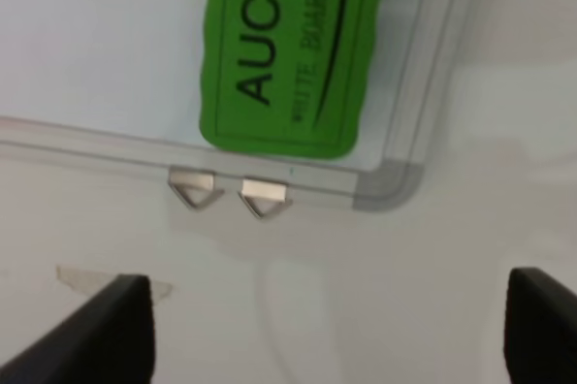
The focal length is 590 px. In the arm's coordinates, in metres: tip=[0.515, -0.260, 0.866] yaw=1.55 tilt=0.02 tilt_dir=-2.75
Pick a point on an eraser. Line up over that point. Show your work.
Eraser: pixel (285, 35)
Where the gripper would land: (312, 133)
Offset right in the image ≈ -0.010 m
Offset up in the image ≈ 0.035 m
Image right, in the arm's axes = (cos(yaw), sin(yaw)) = (cos(1.55), sin(1.55)) = (0.021, 1.000)
Image up, in the arm's axes = (-sin(yaw), cos(yaw)) = (-1.000, 0.021)
Move = offset right * image right + offset up * image up = -0.010 * (0.021, 1.000) + 0.035 * (-1.000, 0.021) = (-0.035, -0.009) m
New position = tip + move = (0.515, -0.260) + (-0.035, -0.009) = (0.480, -0.269) m
Length of the move = sqrt((-0.035)^2 + (-0.009)^2) = 0.036 m
Lined up before moving (within 0.02 m)? 0.036 >= 0.02, so no
